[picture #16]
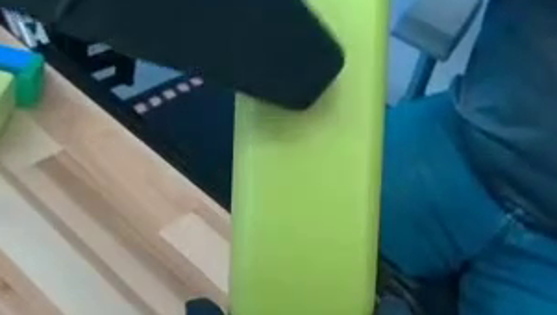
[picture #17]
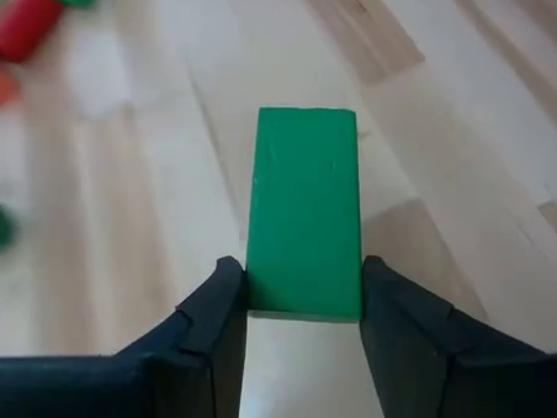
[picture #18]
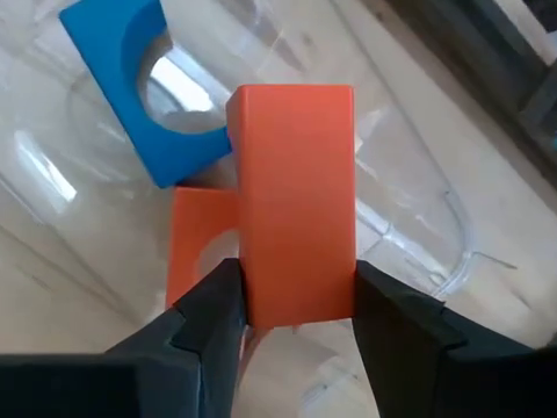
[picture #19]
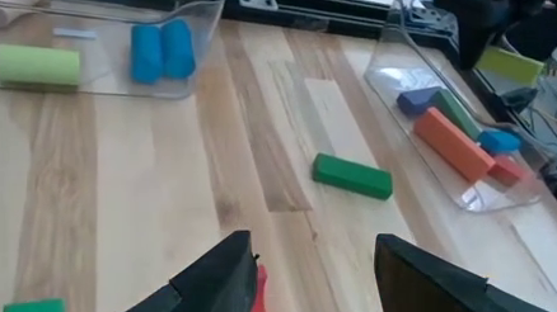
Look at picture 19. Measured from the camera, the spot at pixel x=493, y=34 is 416 mm away.
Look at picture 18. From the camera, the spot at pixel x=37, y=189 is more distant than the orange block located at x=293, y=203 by 50 mm.
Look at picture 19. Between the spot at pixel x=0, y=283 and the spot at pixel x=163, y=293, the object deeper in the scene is the spot at pixel x=0, y=283.
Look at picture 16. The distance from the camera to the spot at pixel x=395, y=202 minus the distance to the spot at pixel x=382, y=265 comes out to 492 mm.
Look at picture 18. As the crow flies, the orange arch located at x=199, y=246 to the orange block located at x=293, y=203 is 47 mm.
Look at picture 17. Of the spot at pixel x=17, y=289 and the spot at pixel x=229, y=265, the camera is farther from the spot at pixel x=17, y=289.
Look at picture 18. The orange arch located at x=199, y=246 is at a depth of 127 mm.
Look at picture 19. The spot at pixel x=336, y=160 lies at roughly 384 mm from the camera.
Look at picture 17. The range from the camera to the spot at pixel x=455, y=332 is 66 mm.
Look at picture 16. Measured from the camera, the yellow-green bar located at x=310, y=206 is 96 mm away.
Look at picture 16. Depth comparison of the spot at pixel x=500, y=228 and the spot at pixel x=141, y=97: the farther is the spot at pixel x=141, y=97.
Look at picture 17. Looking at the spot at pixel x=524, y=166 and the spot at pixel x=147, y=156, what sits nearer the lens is the spot at pixel x=524, y=166.
